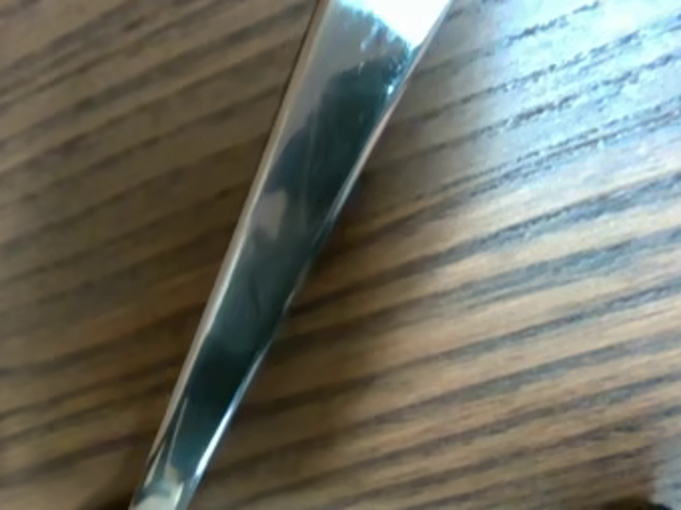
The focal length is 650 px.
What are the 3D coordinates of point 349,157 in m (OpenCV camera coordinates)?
(0.001, -0.012, 0.083)

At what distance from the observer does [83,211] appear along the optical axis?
9.0 centimetres

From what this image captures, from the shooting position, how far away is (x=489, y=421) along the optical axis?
9.2 centimetres

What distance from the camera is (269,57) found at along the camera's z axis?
0.273 feet

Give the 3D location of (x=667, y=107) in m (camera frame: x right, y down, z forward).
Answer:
(0.040, -0.018, 0.081)

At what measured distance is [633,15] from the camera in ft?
0.260

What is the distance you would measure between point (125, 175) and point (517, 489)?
72mm

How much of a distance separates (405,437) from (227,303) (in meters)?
0.033

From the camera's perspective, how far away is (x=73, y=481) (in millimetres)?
101

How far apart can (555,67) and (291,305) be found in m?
0.045

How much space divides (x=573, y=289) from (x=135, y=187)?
60mm

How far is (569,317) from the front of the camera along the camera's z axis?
88mm

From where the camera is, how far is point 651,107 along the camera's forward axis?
8.1cm

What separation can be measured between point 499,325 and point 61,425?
68 millimetres

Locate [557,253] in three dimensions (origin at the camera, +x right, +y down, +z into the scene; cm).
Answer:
(2.8, 0.0, 8.6)

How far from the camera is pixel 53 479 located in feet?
0.330

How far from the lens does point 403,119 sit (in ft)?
0.275

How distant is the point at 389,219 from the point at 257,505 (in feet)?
0.162
